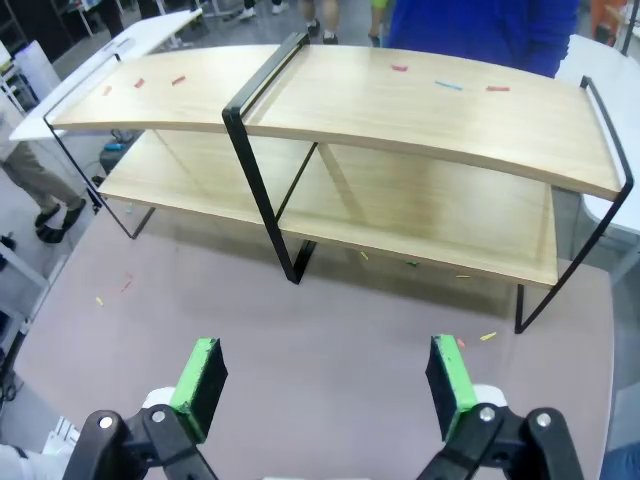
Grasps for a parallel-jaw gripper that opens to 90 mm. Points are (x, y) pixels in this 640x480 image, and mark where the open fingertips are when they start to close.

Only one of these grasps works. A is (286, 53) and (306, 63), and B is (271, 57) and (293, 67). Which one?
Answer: B

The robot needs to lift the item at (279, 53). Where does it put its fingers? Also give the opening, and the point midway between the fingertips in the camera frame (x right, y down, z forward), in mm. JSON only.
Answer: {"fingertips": [[239, 85], [282, 87]], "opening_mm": 59, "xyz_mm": [-71, -190, 394]}

